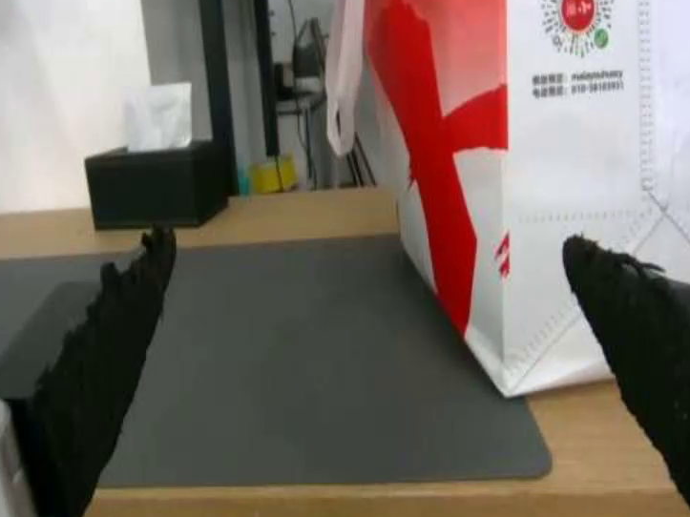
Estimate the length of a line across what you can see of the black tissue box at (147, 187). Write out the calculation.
Actual size ≈ 22.9 cm
Opposite edges: (89, 192), (226, 181)
Size in pixels = √((226 - 89)² + (192 - 181)²) = 137 px
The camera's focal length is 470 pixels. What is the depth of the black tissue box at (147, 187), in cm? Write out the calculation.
Distance from the camera = focal length · actual size / size in pixels = 470 · 22.9 / 137 = 78.6 cm
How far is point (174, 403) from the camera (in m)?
0.37
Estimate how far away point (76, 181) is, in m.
0.96
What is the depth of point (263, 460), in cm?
31.4
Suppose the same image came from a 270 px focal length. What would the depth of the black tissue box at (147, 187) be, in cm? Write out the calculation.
Distance from the camera = focal length · actual size / size in pixels = 270 · 22.9 / 137 = 45.1 cm
